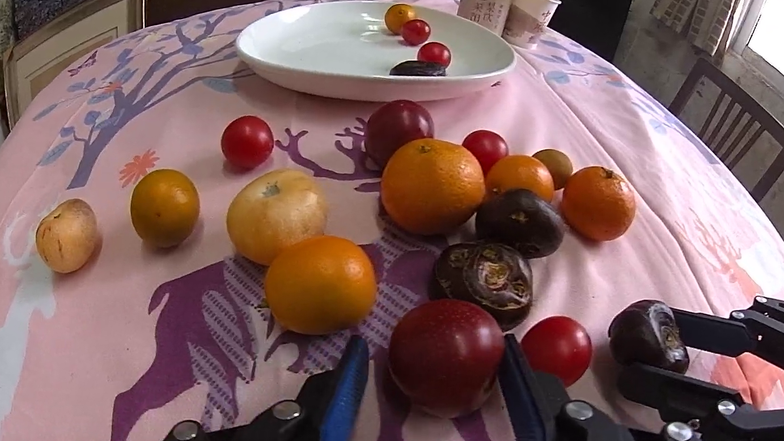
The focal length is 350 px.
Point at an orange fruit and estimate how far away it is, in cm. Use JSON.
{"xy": [431, 186], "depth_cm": 14.1}
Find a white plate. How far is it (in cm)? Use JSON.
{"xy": [330, 50], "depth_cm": 28.1}
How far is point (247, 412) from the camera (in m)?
0.10
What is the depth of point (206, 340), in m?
0.12
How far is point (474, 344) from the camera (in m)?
0.10
